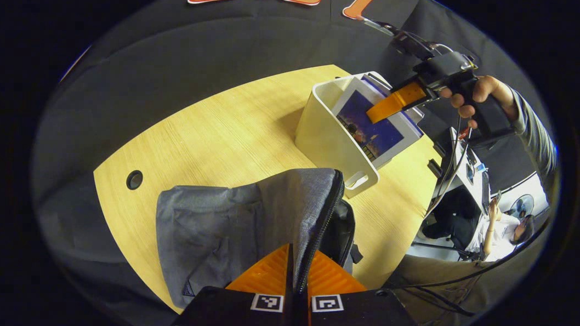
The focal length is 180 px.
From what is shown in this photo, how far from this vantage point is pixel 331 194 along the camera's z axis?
0.127 metres

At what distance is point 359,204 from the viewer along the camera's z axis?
42.3cm

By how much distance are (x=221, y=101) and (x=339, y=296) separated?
0.585 metres

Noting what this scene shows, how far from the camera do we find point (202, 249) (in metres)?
0.267

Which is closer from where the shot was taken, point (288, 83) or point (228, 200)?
point (228, 200)

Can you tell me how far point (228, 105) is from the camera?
499 millimetres

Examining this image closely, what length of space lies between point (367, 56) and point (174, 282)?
1.425 m

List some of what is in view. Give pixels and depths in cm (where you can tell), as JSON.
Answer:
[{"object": "wooden table", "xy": [217, 136], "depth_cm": 43.6}, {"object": "blue book", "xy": [371, 128], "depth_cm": 30.1}, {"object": "seated person", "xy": [502, 229]}, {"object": "grey schoolbag", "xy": [228, 229], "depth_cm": 30.1}, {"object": "bookshelf", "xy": [327, 136], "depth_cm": 35.7}]

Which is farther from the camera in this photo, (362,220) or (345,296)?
(362,220)

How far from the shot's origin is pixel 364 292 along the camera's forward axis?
5.4 centimetres

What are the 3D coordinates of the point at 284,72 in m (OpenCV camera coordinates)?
(-0.026, -0.433, 0.643)

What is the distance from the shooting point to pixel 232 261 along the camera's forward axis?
0.883 ft

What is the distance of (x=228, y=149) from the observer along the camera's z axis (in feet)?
1.388

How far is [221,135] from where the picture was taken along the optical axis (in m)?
0.440

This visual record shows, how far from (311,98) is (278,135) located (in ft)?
0.573

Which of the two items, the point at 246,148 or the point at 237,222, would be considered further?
the point at 246,148

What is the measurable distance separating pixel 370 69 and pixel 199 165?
4.120 feet

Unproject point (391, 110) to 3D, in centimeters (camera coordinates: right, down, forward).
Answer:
(16.6, -10.2, 24.6)
